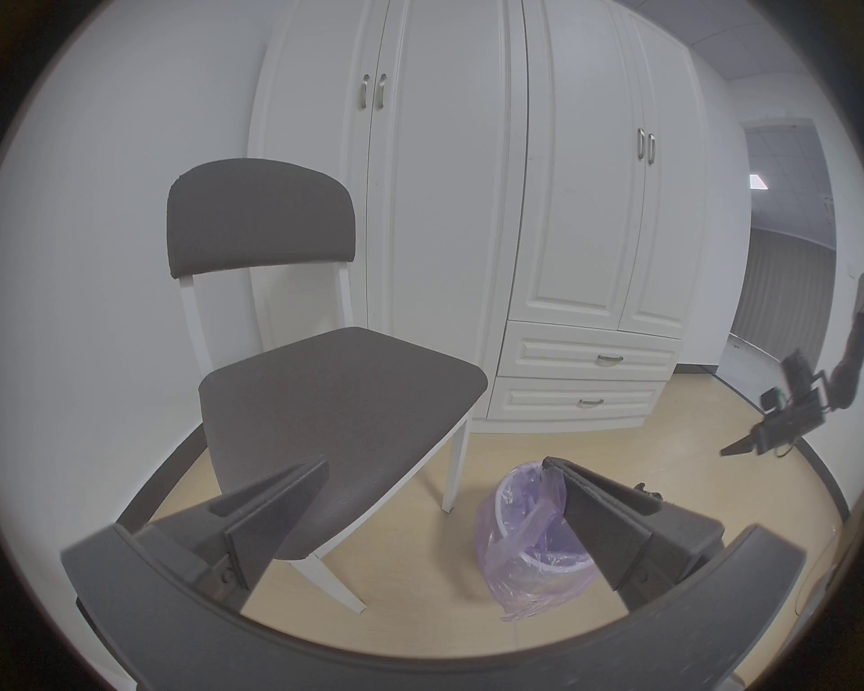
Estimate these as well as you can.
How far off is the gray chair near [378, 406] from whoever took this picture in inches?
11.1

